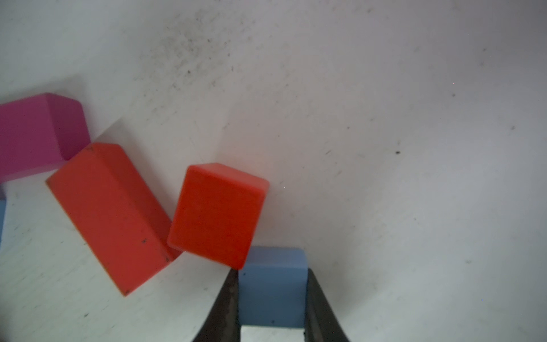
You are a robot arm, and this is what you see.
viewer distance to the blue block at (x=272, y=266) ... 0.08 m
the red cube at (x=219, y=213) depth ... 0.07 m
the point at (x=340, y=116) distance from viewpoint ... 0.09 m
